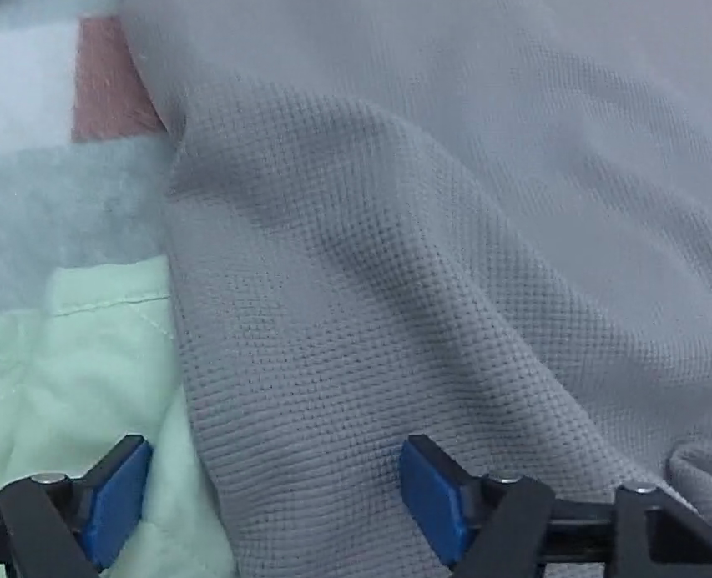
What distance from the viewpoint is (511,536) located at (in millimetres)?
83

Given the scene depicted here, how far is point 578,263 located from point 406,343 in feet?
0.229

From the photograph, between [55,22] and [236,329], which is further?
[55,22]

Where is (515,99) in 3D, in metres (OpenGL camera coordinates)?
(0.060, 0.070, -0.217)

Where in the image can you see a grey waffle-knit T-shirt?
(430, 123)

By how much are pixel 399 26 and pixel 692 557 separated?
8.04 inches

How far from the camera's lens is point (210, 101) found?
0.176 metres

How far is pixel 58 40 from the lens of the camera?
0.227 meters

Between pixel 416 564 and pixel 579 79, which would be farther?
pixel 579 79

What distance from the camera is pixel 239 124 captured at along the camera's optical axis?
173 mm

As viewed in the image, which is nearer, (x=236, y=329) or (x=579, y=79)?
(x=236, y=329)

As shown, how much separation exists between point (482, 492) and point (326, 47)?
0.569 ft

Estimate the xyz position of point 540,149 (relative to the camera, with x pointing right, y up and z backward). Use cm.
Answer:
(6.6, 4.9, -21.0)

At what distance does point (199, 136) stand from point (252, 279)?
0.156 ft

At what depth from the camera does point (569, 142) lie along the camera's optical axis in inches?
8.35

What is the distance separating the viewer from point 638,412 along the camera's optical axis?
6.77 inches

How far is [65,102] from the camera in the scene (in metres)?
0.217

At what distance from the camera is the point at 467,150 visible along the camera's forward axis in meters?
0.205
